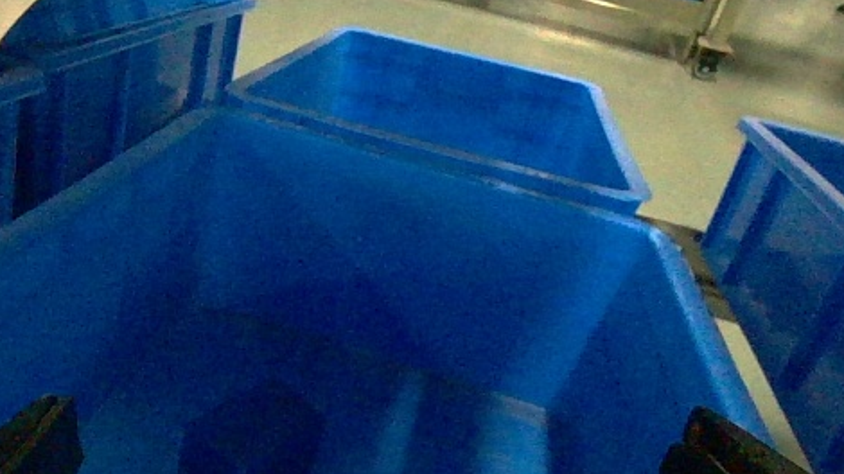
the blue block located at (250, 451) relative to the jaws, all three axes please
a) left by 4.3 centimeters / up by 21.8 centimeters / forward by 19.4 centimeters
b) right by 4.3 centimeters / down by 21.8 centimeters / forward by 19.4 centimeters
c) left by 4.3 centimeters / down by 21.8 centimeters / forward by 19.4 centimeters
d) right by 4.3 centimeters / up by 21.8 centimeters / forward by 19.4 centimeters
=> c) left by 4.3 centimeters / down by 21.8 centimeters / forward by 19.4 centimeters
